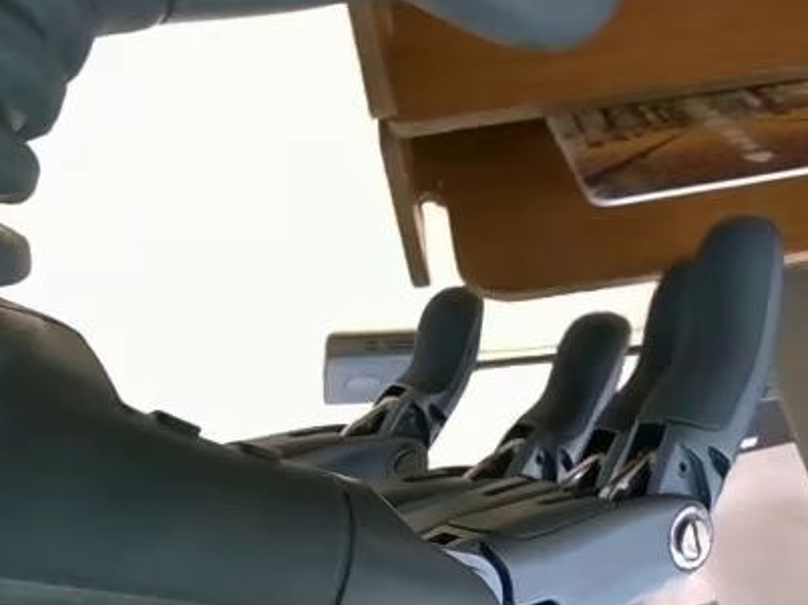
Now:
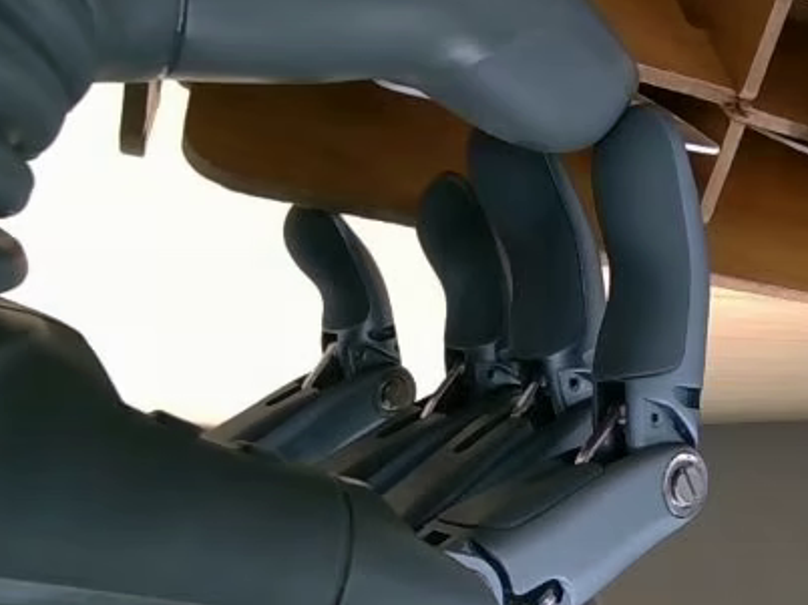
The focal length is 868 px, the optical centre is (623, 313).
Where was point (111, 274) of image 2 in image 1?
[295, 217]
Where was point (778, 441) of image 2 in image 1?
out of view
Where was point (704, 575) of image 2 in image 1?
out of view
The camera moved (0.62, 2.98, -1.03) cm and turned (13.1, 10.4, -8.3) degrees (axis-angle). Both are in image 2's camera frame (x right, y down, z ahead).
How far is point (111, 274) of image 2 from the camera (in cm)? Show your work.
Match in image 1: (295, 217)
Lens distortion: small
Corrected for the turn = (295, 217) rotated by (-13.1, -10.4, 8.3) degrees = (107, 354)
Parallax in y = 354 - 274 = 80 px
Pixels from centre = 354 - 313 = 41 px
Depth = (focal length * move down - pixels from centre * move ahead) / parallax = (868 * 2.98 - 41 * (-1.03)) / 80 = (2586.64 - (-42.23)) / 80 = 2628.87 / 80 = 32.9 cm
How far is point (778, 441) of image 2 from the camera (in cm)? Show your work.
Match in image 1: out of view, so can't triangulate
Depth by eye ~ 49.6 cm
